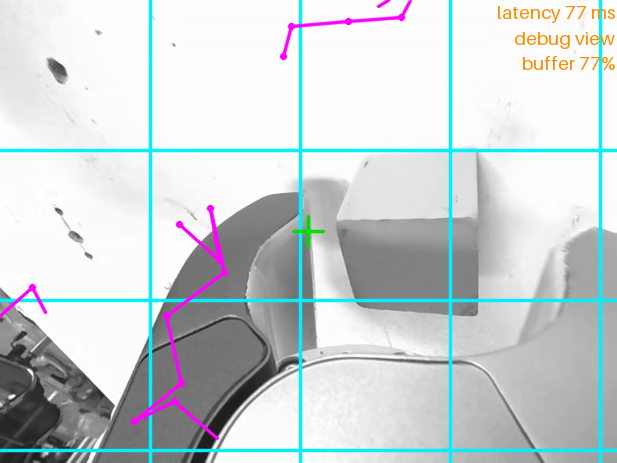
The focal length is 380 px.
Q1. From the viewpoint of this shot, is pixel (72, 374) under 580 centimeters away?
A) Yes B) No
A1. A

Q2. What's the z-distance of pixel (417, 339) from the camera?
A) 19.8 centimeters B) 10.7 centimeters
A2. A

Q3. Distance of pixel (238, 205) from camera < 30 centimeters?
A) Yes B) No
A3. A

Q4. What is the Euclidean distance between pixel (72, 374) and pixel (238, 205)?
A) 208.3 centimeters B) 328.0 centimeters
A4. B

